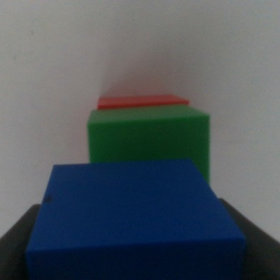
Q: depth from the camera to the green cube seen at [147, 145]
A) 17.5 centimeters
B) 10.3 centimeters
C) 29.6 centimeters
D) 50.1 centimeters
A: A) 17.5 centimeters
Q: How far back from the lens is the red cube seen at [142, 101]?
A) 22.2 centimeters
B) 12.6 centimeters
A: A) 22.2 centimeters
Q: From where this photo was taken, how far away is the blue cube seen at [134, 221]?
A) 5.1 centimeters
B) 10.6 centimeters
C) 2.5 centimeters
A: B) 10.6 centimeters
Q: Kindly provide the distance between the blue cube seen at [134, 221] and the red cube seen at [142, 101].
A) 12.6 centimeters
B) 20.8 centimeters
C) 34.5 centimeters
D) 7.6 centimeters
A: A) 12.6 centimeters
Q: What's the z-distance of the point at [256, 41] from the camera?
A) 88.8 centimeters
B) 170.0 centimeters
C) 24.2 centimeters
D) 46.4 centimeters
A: C) 24.2 centimeters
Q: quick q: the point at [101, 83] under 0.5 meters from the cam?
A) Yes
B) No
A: A) Yes
